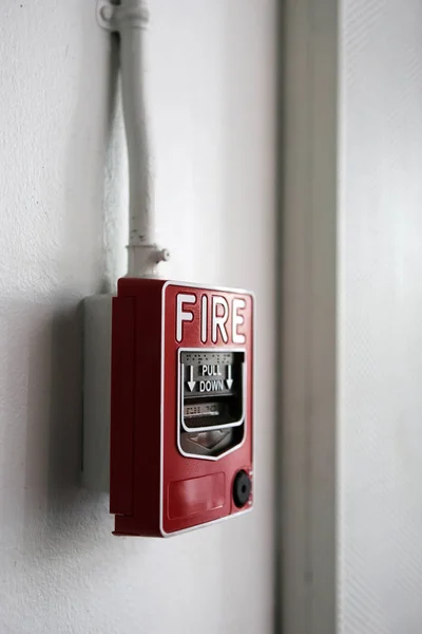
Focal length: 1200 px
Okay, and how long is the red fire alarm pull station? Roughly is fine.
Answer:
140 mm
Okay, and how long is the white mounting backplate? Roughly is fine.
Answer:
112 mm
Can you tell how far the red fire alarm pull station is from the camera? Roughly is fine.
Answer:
677 mm
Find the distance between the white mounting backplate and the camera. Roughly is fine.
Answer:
687 mm
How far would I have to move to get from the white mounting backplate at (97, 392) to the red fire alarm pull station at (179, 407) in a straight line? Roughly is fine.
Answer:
49 mm
